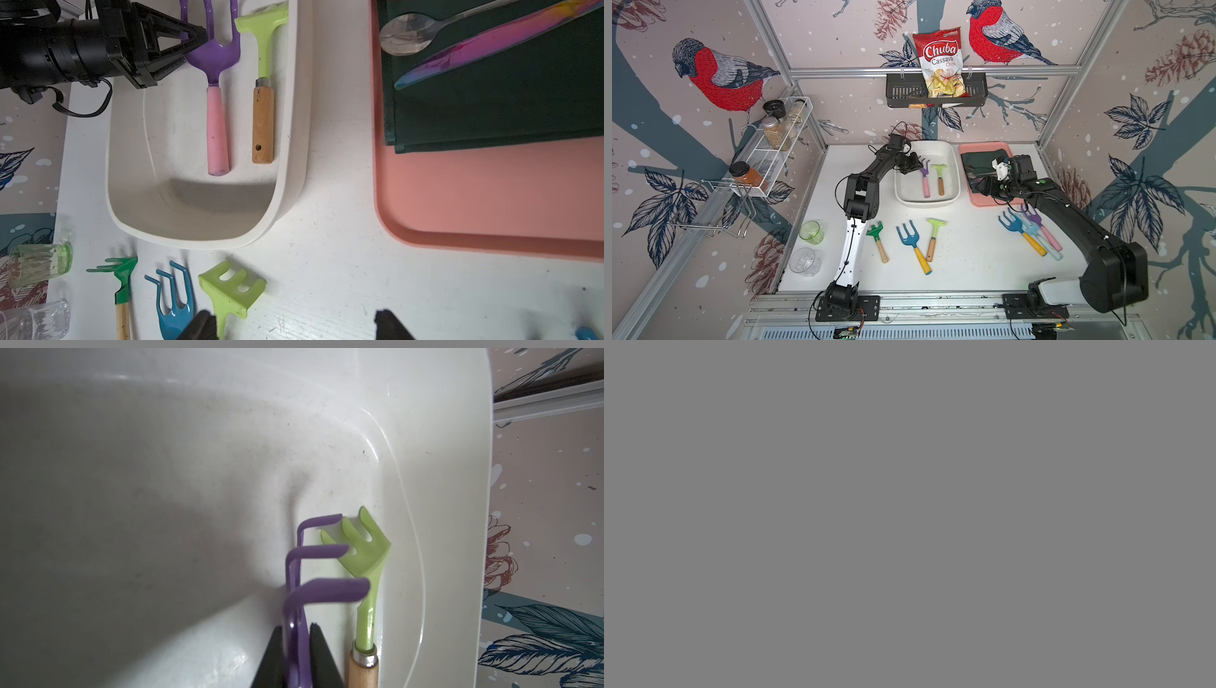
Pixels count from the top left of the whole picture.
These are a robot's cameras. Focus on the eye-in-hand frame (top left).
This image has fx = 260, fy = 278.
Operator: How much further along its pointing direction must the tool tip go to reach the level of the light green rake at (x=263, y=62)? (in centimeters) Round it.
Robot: Around 26 cm forward.
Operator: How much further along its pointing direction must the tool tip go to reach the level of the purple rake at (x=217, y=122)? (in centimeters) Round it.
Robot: Around 26 cm forward.
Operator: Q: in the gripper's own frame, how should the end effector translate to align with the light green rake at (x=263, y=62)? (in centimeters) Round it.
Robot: 3 cm left and 6 cm up in the end effector's frame.
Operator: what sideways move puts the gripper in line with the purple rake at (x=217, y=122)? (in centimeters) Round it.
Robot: For the purple rake at (x=217, y=122): 9 cm left.
